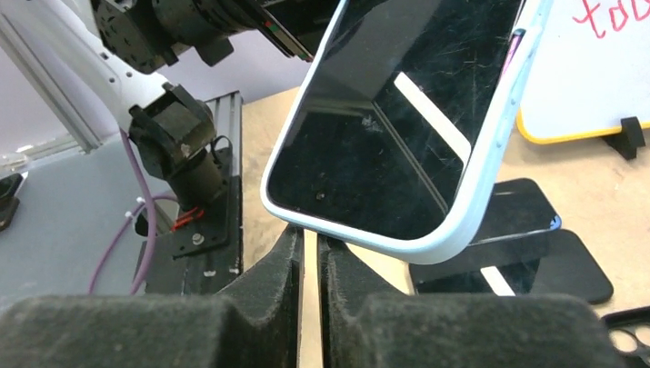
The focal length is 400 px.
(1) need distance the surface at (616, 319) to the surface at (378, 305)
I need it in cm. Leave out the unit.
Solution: 33.0
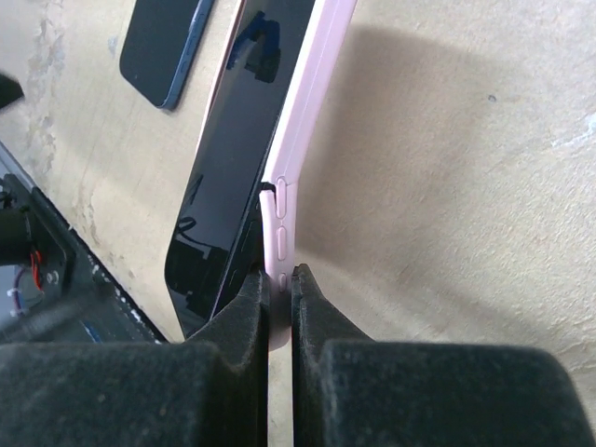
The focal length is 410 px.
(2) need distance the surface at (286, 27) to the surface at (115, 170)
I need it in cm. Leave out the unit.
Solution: 25.7
